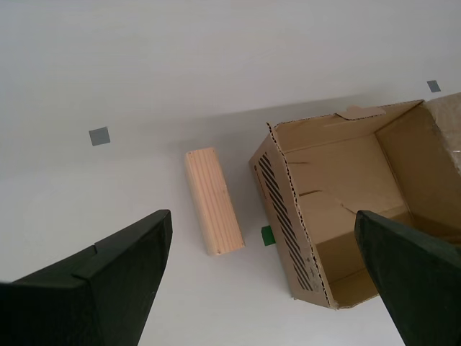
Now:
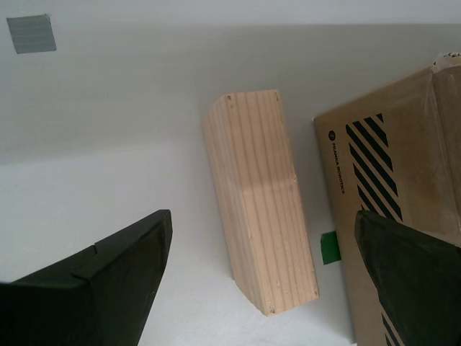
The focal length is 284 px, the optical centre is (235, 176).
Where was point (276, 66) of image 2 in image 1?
[224, 136]
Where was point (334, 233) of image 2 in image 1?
[269, 226]
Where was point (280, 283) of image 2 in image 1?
[222, 238]
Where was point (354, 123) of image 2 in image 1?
[260, 159]
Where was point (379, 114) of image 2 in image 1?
[265, 152]
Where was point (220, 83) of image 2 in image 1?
[193, 148]
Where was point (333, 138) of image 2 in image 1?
[256, 169]
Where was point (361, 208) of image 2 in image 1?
[273, 204]
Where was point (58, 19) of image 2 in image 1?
[111, 128]
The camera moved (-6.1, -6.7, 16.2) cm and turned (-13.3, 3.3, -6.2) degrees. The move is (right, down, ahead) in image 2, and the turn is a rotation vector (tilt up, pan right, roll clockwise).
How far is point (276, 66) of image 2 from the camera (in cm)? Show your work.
In image 1: (224, 136)
Lens distortion: small
Corrected for the turn = (224, 136) rotated by (13.3, -3.3, 6.2) degrees = (215, 63)
Disparity in x = 215 − 276 = -61 px
Pixels from centre = 215 − 235 = -20 px
Depth = (focal length × move right − pixels from centre × move ahead) / disparity = (284 × (-6.1) − (-20) × 16.2) / (-61) = (-1732.4 − (-324)) / (-61) = -1408.4 / (-61) = 23.1 cm
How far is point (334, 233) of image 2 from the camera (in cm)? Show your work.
In image 1: (269, 226)
Lens distortion: small
Corrected for the turn = (269, 226) rotated by (13.3, -3.3, 6.2) degrees = (250, 162)
Disparity in x = 250 − 334 = -84 px
Pixels from centre = 250 − 235 = 15 px
Depth = (focal length × move right − pixels from centre × move ahead) / disparity = (284 × (-6.1) − 15 × 16.2) / (-84) = (-1732.4 − 243) / (-84) = -1975.4 / (-84) = 23.5 cm
